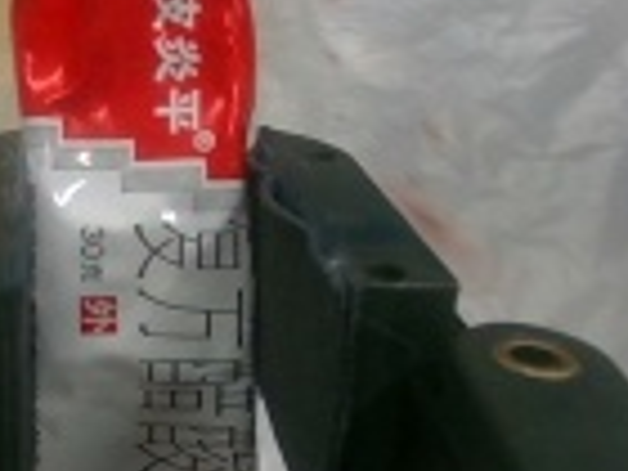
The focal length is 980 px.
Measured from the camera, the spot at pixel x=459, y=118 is twenty-seven centimetres away.
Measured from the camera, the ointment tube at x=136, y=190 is nine centimetres away.
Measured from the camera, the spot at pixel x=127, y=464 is nine centimetres away.
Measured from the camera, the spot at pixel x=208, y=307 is ten centimetres away.
